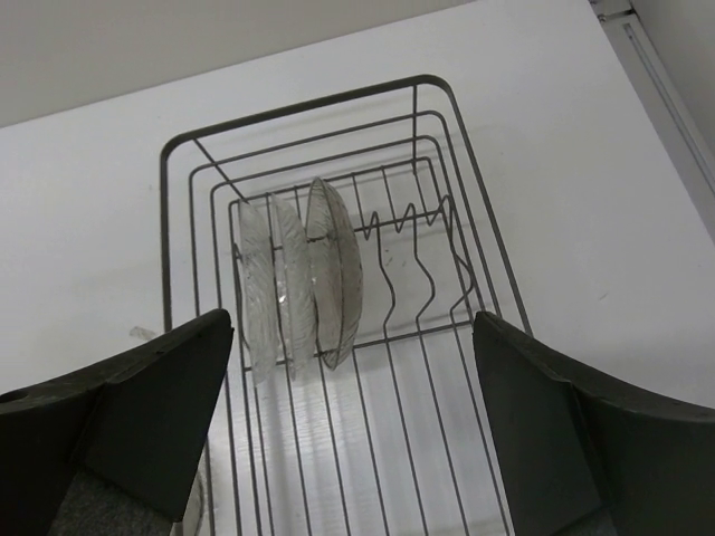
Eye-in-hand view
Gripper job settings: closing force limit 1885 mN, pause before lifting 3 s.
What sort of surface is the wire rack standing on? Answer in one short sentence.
It is standing on a plain white surface.
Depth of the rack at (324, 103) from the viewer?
about 0.363m
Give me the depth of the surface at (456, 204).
about 0.436m
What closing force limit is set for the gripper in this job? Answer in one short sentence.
The closing force limit is 1885 mN.
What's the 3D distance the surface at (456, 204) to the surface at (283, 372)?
about 0.232m
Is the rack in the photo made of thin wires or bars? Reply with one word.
Yes
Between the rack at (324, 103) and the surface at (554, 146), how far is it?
about 0.241m
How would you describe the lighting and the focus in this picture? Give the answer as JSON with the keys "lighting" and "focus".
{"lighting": "soft and slightly dim", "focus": "slightly soft"}
